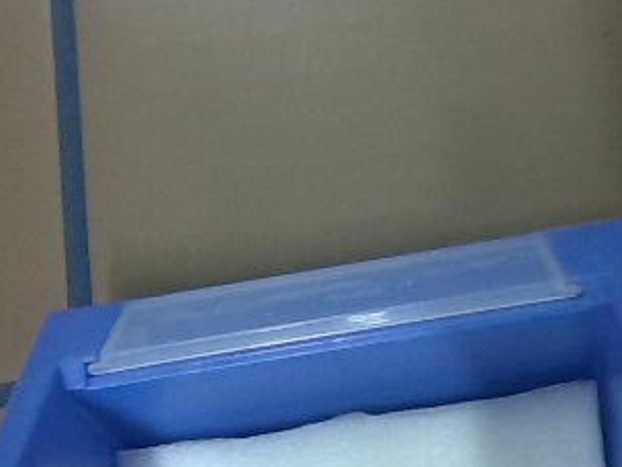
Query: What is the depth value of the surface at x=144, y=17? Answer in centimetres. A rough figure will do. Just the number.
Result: 41
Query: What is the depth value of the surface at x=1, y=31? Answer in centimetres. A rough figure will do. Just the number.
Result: 43
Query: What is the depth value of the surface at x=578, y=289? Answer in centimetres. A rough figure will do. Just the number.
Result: 29
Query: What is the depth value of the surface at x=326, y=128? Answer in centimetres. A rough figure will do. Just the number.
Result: 39
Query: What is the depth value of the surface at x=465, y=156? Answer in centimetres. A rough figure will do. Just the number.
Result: 37
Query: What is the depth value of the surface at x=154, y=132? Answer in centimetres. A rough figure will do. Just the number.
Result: 40
